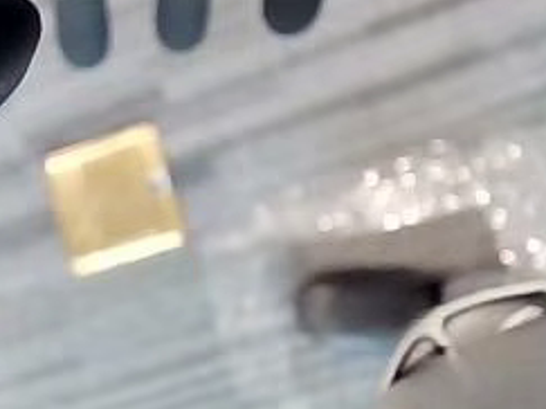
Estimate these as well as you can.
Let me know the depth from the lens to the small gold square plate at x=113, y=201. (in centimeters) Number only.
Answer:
62.2
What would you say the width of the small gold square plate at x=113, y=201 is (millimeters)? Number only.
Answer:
116
